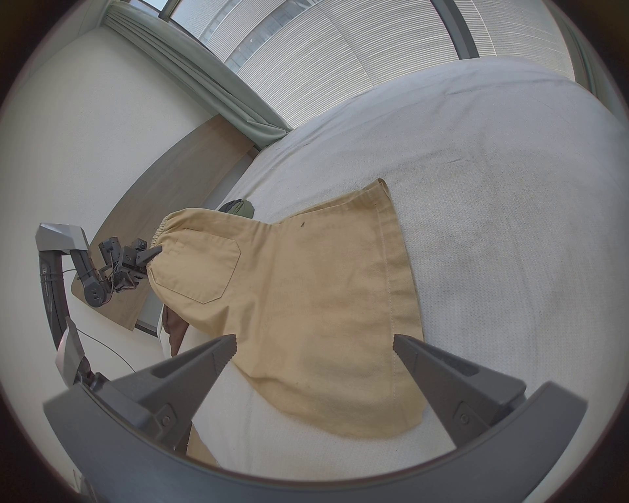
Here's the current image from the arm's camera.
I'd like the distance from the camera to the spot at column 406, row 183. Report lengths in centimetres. 19 centimetres
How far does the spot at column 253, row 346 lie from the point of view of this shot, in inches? 8 inches
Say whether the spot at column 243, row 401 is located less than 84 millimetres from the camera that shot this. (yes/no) no
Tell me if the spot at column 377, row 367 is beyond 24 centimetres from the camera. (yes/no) no
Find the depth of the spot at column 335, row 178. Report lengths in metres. 0.30 metres
